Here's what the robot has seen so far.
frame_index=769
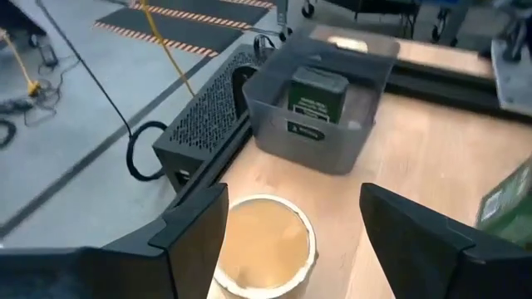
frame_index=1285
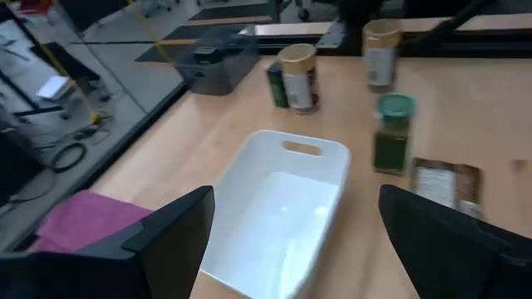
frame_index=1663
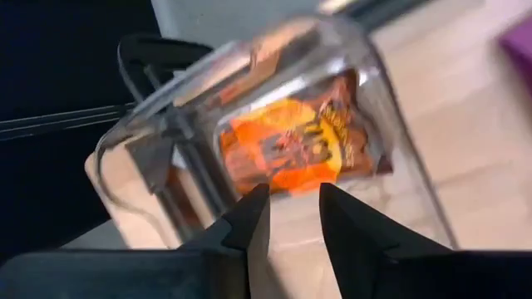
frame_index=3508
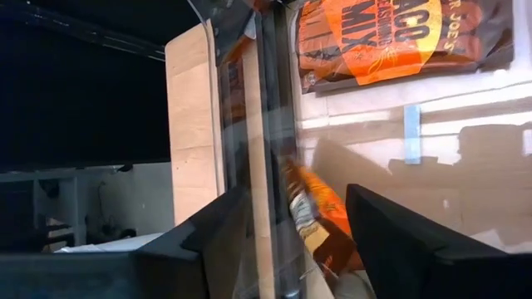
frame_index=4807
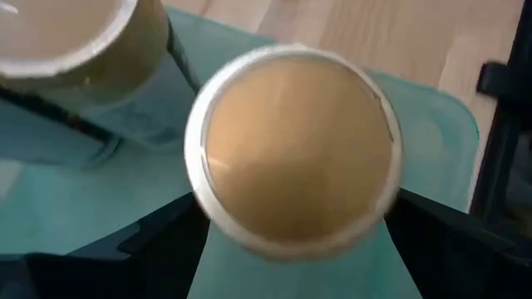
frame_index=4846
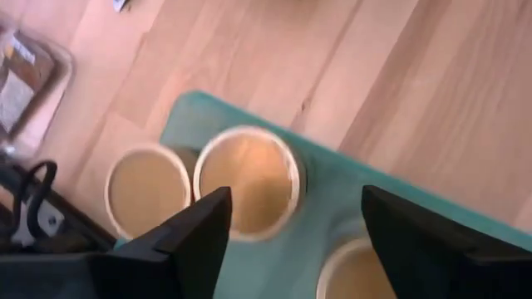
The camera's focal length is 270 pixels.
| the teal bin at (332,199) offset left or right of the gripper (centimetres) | right by 4.6 |
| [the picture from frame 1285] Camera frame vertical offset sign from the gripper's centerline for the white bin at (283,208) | down |
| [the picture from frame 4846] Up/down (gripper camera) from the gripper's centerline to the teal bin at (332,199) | down |
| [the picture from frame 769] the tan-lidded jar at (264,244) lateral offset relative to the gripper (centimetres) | left by 1.2 |
